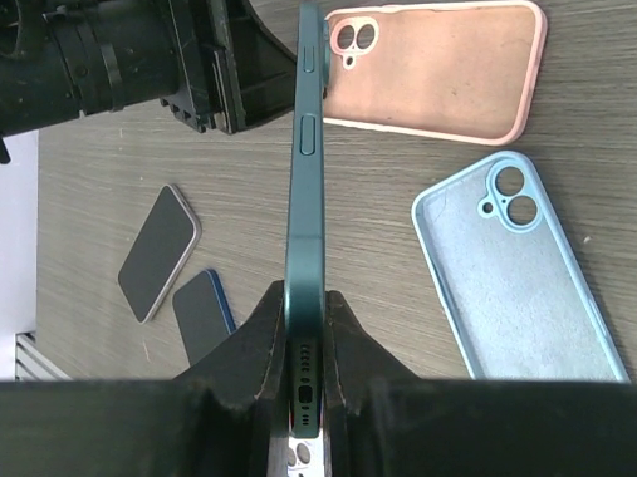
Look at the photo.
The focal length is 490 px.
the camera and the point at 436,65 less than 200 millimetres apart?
nope
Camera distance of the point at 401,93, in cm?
31.3
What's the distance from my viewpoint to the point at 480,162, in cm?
27.8
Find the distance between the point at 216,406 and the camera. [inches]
1.6
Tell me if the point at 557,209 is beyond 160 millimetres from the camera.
yep
